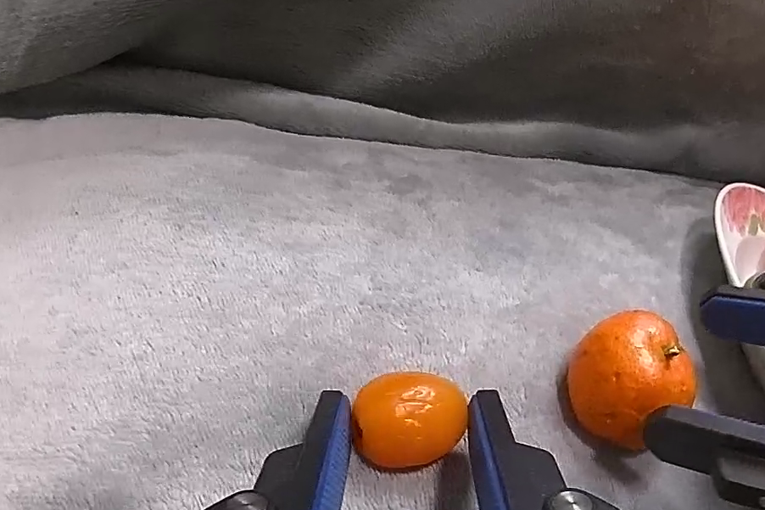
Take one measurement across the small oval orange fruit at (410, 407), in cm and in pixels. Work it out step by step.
Actual span ≈ 2.5 cm
Endpoints: (410, 371), (410, 471)
Apparent span = 471 − 371 = 100 px
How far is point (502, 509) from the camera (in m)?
0.08
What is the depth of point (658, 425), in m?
0.12
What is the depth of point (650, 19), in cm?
19.1
